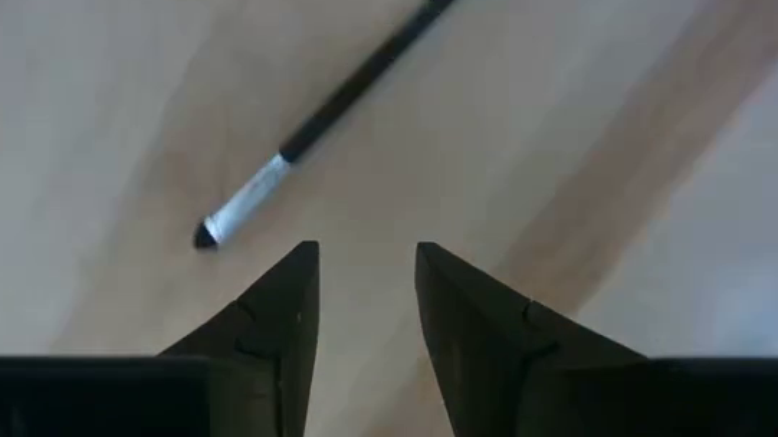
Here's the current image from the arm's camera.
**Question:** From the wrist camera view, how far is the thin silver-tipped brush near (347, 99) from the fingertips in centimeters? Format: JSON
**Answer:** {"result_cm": 4.3}

